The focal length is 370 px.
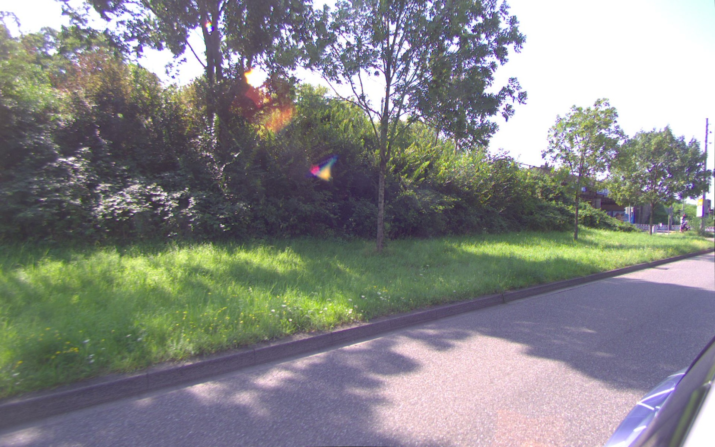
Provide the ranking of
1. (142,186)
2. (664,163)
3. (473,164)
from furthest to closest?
(664,163), (473,164), (142,186)

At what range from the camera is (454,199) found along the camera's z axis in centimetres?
1701

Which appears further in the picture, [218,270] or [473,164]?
[473,164]

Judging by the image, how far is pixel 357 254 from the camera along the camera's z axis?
33.7 ft

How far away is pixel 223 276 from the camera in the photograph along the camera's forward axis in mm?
6888

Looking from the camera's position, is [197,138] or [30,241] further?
[197,138]

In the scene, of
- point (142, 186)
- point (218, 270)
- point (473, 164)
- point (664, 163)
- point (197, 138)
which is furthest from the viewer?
point (664, 163)

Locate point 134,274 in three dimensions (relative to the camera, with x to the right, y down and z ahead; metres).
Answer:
(-3.53, 0.86, 5.97)

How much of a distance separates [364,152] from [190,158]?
6.64 meters

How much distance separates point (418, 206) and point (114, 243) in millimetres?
10320

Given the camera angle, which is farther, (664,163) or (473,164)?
(664,163)

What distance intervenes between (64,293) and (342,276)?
4628 mm

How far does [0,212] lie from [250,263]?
526 centimetres

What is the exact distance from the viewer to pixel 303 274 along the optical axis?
7427mm

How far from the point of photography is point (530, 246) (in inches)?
554

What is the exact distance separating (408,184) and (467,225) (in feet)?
13.4

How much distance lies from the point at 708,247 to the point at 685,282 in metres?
15.7

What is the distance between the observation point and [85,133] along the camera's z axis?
12.1 m

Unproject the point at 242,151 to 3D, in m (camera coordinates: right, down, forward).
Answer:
(-3.61, -2.14, 12.08)

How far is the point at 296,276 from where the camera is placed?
23.3 ft

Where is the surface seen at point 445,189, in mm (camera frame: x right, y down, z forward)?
(4228, -1294, 16833)

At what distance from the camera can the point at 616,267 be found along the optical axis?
11.1 m

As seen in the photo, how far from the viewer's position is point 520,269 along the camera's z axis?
8633 millimetres
